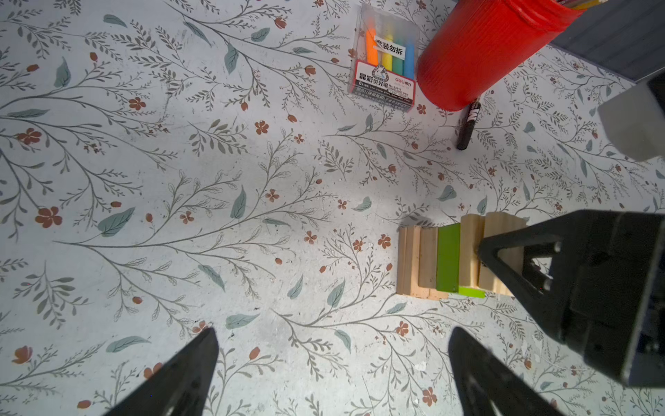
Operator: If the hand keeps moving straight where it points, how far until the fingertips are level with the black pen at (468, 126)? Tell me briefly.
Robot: Roughly 30.4 centimeters ahead of the tips.
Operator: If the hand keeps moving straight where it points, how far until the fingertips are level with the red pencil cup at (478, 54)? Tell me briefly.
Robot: Roughly 26.7 centimeters ahead of the tips.
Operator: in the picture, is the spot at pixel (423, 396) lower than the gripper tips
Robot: Yes.
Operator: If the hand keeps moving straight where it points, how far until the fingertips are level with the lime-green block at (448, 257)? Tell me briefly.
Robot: Roughly 11.8 centimeters ahead of the tips.
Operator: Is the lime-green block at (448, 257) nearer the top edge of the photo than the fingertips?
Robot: Yes.
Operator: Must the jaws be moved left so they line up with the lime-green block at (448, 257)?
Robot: no
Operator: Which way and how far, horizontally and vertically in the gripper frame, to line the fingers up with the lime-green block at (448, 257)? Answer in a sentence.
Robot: Move the gripper 11.2 centimeters right and 5.2 centimeters down.
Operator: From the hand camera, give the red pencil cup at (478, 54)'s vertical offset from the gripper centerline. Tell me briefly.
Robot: 11.6 centimeters up in the tool frame.
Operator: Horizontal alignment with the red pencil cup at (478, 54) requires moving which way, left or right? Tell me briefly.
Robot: The red pencil cup at (478, 54)? right.
